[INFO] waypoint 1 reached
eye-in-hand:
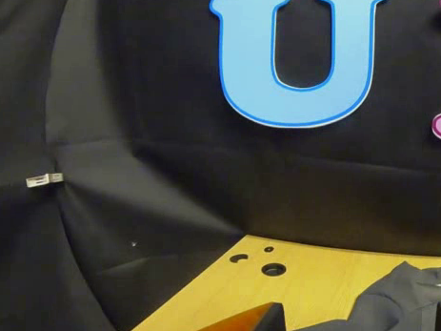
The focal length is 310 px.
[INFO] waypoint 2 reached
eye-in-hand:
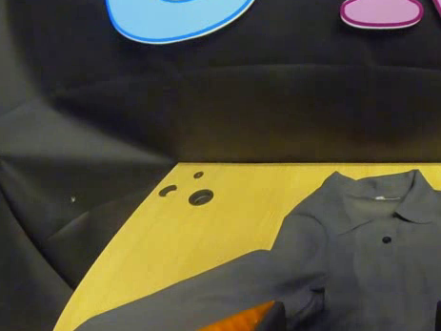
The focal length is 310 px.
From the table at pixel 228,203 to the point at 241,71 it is 27.4 cm.
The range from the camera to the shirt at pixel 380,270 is 33.3 cm.
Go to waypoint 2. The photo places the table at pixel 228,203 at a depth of 58.6 cm.
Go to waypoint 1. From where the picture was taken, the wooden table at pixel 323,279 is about 54.2 cm away.
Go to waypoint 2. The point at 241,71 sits 49.4 cm from the camera.
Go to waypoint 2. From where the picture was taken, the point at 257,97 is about 52.6 cm away.
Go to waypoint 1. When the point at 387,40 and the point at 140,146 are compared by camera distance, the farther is the point at 140,146.
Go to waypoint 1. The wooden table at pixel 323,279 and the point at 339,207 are 17.3 cm apart.
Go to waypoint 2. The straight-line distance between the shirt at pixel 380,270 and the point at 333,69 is 34.7 cm.
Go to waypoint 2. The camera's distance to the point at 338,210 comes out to 46.3 cm.
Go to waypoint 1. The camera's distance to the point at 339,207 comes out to 58.1 cm.
